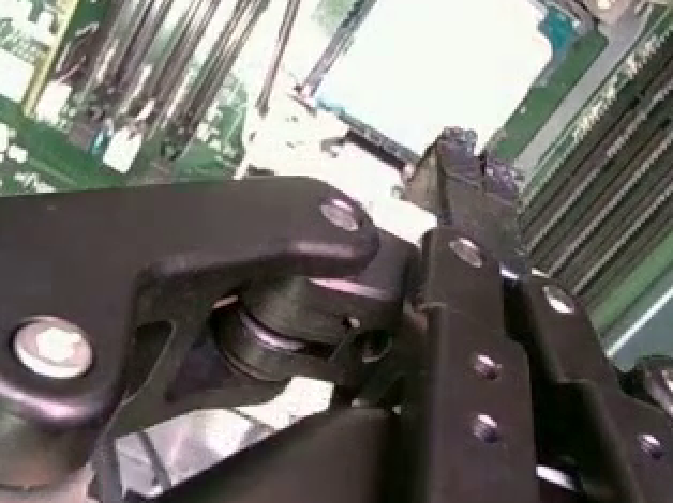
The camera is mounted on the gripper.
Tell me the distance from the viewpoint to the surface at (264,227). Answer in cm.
About 10.3 centimetres
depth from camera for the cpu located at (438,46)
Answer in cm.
About 20.5 centimetres
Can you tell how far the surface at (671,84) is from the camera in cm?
About 21.2 centimetres
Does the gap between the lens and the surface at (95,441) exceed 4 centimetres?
Yes
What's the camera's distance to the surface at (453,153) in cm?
About 15.7 centimetres
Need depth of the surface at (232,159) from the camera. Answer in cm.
About 23.8 centimetres
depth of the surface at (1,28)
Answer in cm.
About 22.5 centimetres
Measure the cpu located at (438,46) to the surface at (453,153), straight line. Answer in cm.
About 5.8 centimetres
